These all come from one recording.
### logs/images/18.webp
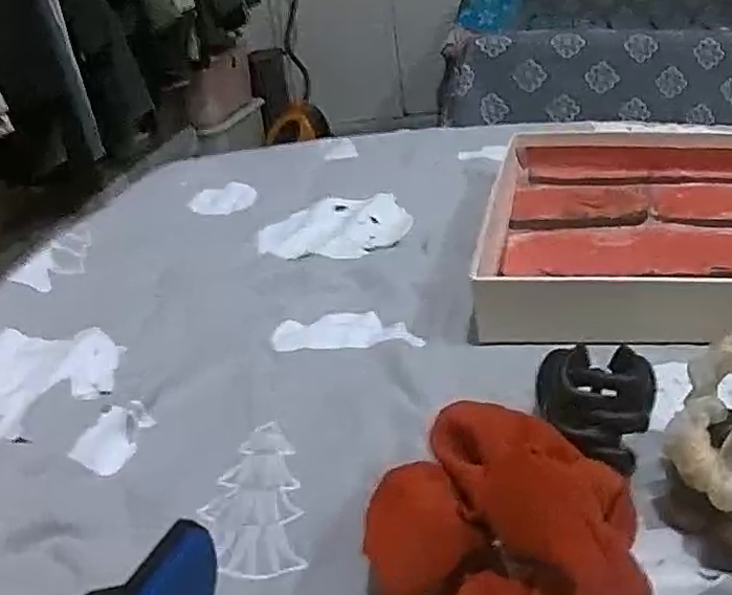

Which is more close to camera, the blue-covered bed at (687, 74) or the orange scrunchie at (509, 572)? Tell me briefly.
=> The orange scrunchie sits closer.
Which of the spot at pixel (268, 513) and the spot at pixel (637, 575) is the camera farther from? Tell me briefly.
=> The spot at pixel (268, 513) sits farther back.
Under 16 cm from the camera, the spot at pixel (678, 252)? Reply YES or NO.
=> NO
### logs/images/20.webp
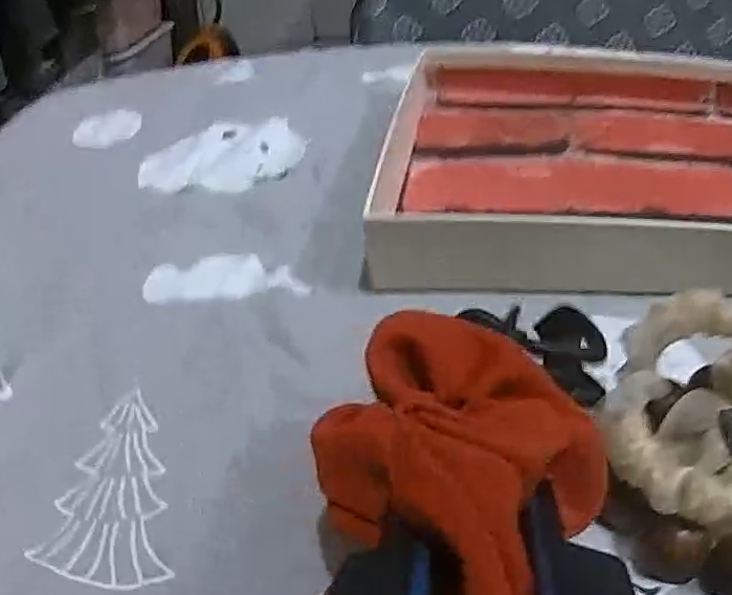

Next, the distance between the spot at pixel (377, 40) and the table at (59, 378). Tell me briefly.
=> Approximately 138.4 cm.
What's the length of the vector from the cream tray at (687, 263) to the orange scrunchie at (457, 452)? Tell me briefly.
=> roughly 17.2 cm
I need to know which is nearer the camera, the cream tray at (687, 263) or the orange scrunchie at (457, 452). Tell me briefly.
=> The orange scrunchie is closer to the camera.
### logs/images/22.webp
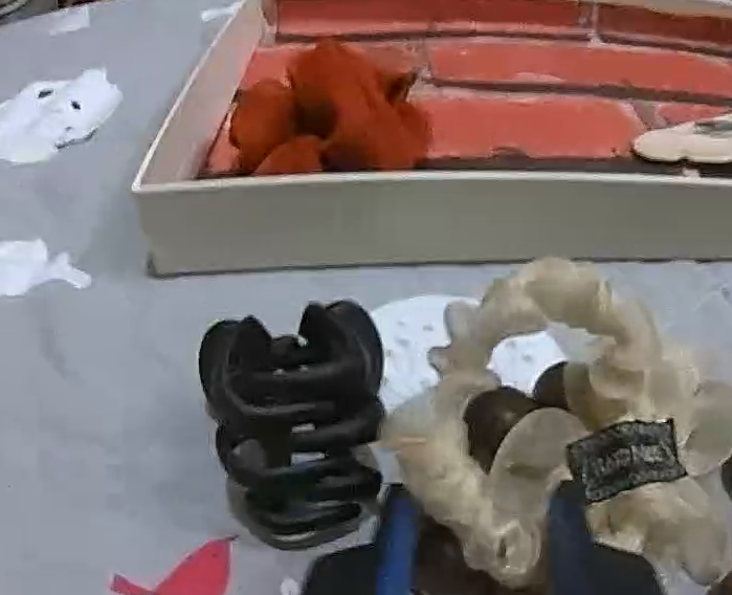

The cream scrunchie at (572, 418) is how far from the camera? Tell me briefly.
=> 13.4 cm.
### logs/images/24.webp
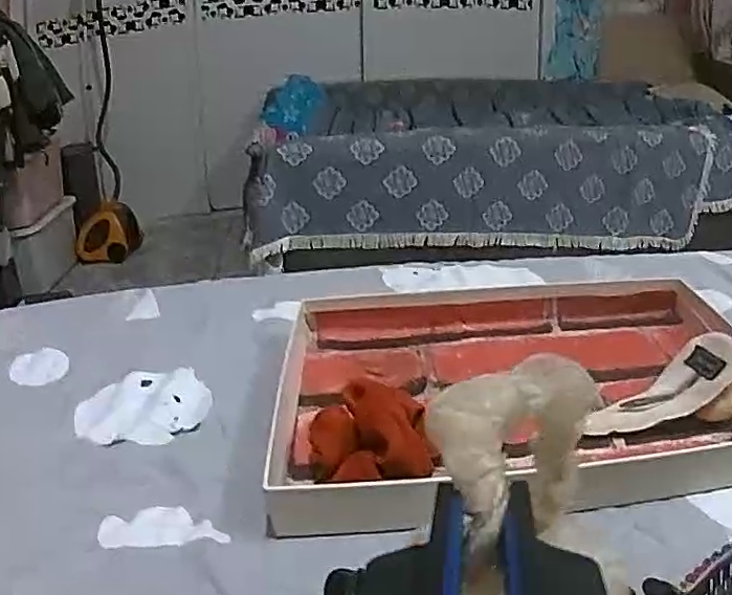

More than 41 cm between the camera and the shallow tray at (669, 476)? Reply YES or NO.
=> NO
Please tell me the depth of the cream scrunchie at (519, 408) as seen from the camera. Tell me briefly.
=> It's about 14.3 cm away.
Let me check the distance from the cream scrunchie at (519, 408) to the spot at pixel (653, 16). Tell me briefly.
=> About 402.6 cm.
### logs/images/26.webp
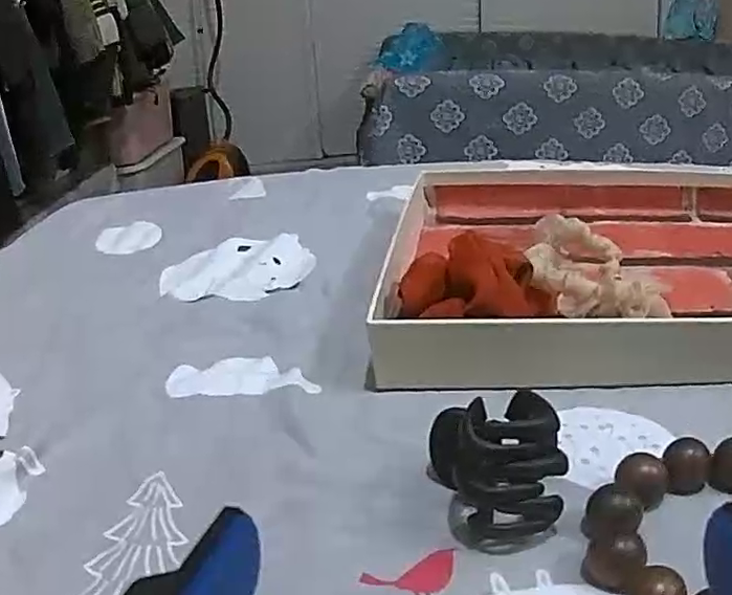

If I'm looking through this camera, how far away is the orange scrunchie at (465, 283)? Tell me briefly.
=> 28.4 cm.
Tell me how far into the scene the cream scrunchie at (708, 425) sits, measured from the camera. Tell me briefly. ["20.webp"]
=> Its depth is about 16.1 cm.
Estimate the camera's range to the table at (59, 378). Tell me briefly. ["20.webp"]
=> Its depth is about 23.9 cm.
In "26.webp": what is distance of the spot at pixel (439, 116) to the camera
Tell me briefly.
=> I'd say 152.9 cm.
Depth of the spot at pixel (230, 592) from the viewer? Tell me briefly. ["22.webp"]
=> 12.9 cm or so.
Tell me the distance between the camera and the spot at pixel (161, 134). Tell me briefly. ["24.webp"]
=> Approximately 341.3 cm.
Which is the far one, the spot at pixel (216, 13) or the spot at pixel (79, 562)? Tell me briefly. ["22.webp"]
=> The spot at pixel (216, 13) is more distant.
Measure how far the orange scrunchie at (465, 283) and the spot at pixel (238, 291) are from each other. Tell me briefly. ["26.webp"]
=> The distance is about 16.4 cm.
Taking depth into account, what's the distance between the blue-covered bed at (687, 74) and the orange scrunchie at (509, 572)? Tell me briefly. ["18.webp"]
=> 157.4 cm
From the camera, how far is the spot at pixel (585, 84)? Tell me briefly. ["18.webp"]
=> 145.5 cm or so.
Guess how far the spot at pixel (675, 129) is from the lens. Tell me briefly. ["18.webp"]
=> 54.4 cm, roughly.
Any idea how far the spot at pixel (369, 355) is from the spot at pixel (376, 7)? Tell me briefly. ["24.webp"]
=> Around 323.5 cm.
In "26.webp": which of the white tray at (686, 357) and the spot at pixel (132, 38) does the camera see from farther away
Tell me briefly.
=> The spot at pixel (132, 38) is farther.
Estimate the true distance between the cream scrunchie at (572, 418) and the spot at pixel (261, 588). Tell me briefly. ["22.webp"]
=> Estimated: 7.8 cm.
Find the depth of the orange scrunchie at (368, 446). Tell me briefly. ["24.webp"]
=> I'd say 33.8 cm.
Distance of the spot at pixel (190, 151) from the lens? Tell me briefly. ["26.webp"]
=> Maybe 324.1 cm.
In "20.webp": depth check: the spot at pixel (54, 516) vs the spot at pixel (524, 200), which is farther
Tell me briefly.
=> The spot at pixel (524, 200) is further.
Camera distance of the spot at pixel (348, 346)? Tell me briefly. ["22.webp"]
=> Somewhere near 12.6 cm.
